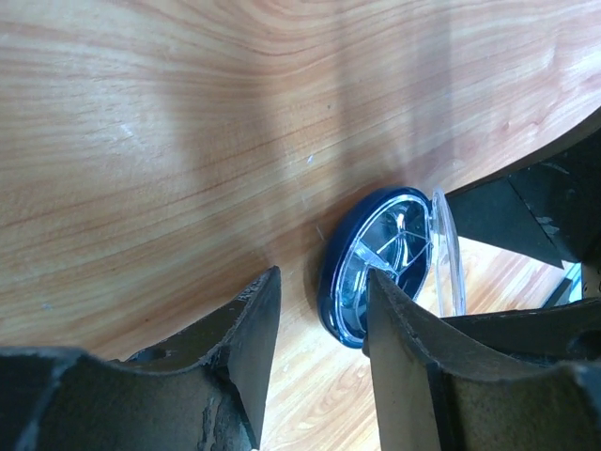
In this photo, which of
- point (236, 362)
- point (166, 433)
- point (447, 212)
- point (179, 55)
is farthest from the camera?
point (447, 212)

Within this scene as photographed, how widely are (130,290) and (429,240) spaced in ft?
0.42

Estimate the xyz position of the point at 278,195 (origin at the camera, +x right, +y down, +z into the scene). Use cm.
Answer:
(-0.8, -1.0, 14.4)

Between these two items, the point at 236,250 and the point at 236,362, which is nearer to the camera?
the point at 236,362

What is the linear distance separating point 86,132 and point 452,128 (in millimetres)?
174

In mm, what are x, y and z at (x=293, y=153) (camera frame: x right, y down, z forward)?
(-2, -25, 142)

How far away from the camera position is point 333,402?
21.0cm

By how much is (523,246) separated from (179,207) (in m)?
0.16

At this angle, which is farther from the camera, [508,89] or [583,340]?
[508,89]

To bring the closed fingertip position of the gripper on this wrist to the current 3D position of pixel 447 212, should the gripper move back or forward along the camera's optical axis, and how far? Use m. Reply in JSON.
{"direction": "forward", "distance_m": 0.043}

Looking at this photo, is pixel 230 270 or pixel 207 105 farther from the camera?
pixel 230 270

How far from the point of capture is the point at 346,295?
0.16 meters

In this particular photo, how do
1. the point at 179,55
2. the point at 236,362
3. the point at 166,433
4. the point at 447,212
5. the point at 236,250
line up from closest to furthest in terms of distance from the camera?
the point at 166,433, the point at 236,362, the point at 179,55, the point at 236,250, the point at 447,212

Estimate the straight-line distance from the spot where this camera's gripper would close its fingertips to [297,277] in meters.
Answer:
0.02

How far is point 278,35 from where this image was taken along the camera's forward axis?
125 millimetres

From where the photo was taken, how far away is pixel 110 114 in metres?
0.10

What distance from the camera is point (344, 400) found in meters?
0.22

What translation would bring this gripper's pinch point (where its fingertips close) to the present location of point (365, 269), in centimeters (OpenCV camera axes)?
(1.9, -0.1, 1.8)

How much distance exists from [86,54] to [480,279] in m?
0.29

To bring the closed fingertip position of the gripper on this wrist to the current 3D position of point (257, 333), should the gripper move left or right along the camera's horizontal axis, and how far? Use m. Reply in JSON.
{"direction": "left", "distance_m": 0.018}

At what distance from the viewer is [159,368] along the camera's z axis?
65 millimetres

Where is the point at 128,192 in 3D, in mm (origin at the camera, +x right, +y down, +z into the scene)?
(-45, -9, 109)

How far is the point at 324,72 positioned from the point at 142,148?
68 mm

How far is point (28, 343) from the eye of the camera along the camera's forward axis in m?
0.10

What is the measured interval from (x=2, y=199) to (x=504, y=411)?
103 millimetres

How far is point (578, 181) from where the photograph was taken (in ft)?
0.53

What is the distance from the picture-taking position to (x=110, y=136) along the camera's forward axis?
10.2 centimetres
